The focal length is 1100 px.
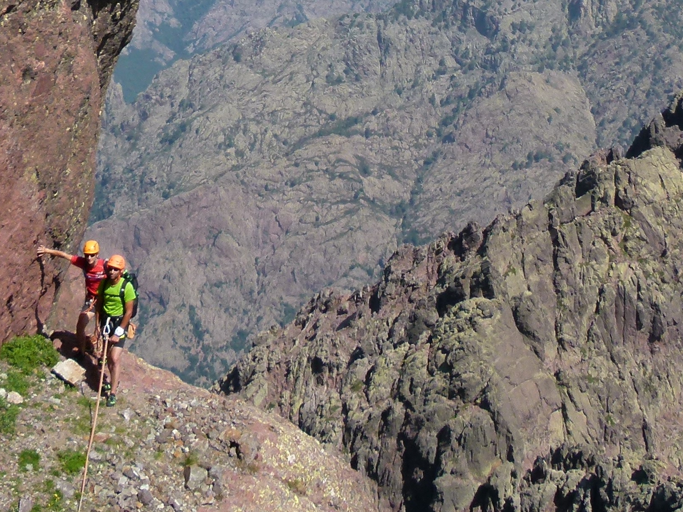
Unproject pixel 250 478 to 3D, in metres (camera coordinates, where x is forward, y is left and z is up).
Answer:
(28.81, 2.46, -5.83)

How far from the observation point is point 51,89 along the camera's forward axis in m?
26.0

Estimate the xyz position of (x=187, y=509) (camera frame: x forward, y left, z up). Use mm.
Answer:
(26489, 3796, -6114)

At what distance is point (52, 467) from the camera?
2518cm

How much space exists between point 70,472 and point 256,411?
29.1 feet

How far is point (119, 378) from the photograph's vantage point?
29543 millimetres

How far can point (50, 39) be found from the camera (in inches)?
1011

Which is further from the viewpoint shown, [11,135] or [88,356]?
[88,356]

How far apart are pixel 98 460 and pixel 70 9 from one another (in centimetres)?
1080

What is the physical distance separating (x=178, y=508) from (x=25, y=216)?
782cm

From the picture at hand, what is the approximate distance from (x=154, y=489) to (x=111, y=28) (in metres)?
12.3

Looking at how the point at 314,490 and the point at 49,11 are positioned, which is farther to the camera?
the point at 314,490

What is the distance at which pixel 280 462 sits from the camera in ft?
98.9

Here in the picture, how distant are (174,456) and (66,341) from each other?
4.81 metres

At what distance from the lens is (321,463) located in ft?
105

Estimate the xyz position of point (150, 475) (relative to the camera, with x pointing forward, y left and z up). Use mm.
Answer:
(26708, 4715, -5342)

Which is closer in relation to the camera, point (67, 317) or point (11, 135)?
point (11, 135)

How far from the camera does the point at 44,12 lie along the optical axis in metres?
25.3

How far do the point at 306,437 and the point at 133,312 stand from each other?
25.8 feet

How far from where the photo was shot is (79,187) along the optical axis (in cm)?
2898

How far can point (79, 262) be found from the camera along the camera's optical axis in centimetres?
2824
